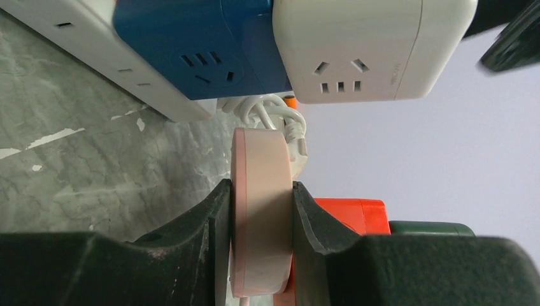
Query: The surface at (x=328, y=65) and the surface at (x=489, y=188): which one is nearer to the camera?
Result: surface at (x=328, y=65)
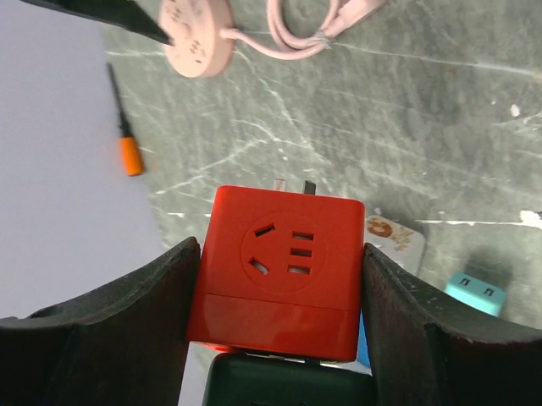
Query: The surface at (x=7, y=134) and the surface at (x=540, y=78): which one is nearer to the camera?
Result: surface at (x=540, y=78)
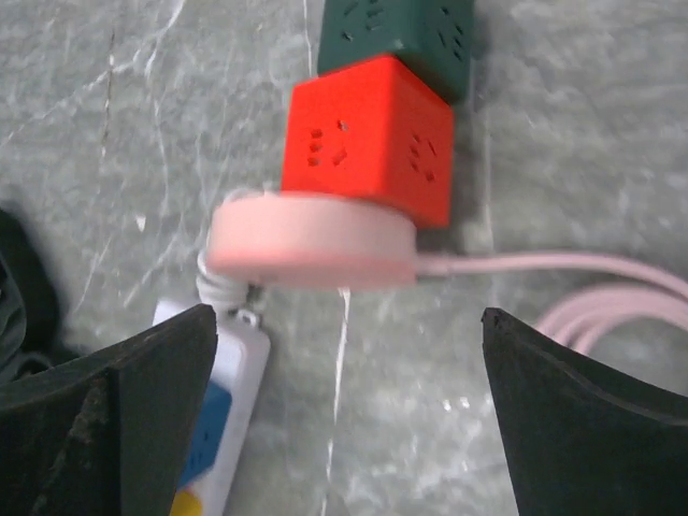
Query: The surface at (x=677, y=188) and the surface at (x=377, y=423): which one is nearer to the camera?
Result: surface at (x=677, y=188)
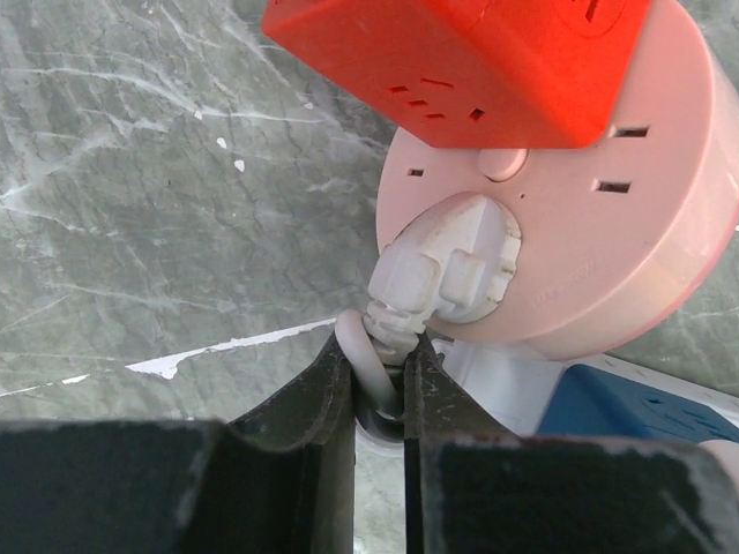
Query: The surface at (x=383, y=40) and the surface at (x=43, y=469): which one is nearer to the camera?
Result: surface at (x=43, y=469)
